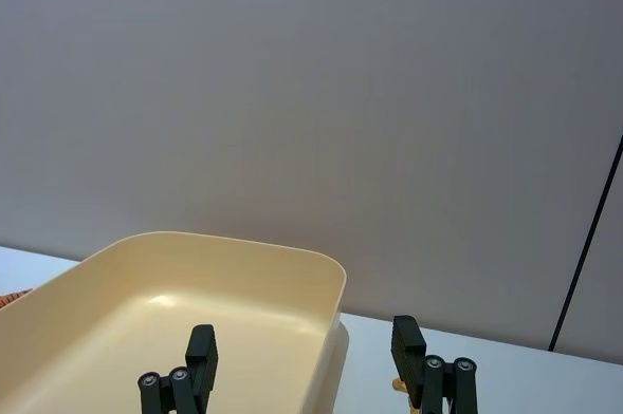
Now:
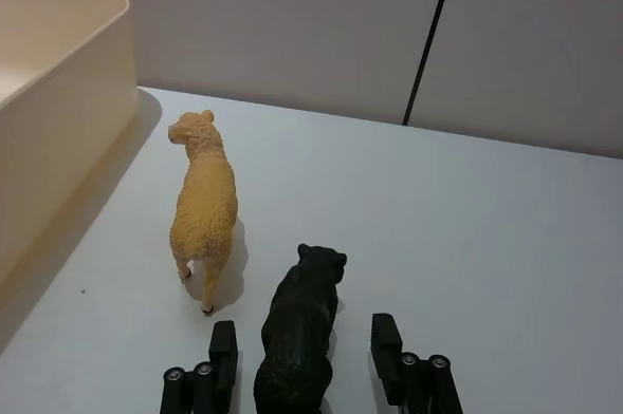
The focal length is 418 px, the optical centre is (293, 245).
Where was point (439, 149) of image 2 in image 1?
[593, 376]
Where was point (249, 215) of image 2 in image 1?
out of view
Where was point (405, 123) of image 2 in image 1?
[551, 348]
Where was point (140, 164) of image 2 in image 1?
[344, 387]
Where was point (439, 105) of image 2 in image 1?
[585, 334]
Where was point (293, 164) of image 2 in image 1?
hidden
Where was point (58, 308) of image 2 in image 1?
out of view
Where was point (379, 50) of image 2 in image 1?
[527, 292]
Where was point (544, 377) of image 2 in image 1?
out of view
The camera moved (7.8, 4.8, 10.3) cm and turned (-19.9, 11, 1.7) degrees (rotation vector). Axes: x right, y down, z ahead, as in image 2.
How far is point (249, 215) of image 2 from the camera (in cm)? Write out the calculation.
Same point in image 1: out of view, so can't triangulate
Depth by eye ≈ 26.4 cm
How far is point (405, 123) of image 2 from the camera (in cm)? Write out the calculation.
Same point in image 1: (551, 348)
Lens distortion: small
With the camera's turn undone = (551, 348) rotated by (19.9, -11, -1.7) degrees = (447, 192)
Parallax in y = 192 - 123 = 69 px
Pixels from centre = 192 - 245 = -53 px
Depth = (focal length × move down - pixels from centre × move ahead) / parallax = (418 × 4.8 - (-53) × 10.3) / 69 = (2006.4 - (-545.9)) / 69 = 2552.3 / 69 = 37.0 cm
